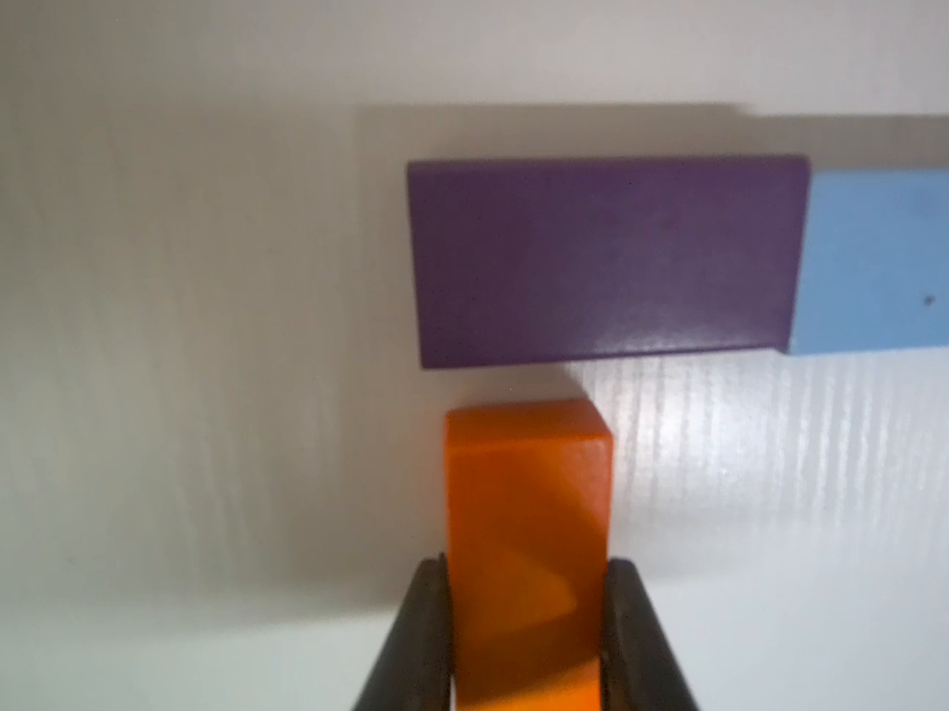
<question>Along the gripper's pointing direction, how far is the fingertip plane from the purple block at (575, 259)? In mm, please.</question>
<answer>5 millimeters.</answer>
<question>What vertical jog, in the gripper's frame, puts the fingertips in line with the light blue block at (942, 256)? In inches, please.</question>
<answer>Up: 2.3 inches.</answer>
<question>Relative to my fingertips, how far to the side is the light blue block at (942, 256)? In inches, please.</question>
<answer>Right: 2.6 inches.</answer>
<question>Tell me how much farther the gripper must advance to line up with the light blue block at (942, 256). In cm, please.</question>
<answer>1.1 centimeters.</answer>
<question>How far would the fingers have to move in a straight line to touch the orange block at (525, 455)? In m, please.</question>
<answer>0.033 meters.</answer>
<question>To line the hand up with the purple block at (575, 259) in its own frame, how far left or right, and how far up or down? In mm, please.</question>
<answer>Right: 7 millimeters and up: 61 millimeters.</answer>
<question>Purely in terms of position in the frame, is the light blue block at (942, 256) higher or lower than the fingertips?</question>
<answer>Higher.</answer>
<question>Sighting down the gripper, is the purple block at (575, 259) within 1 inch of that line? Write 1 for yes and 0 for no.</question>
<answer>0</answer>
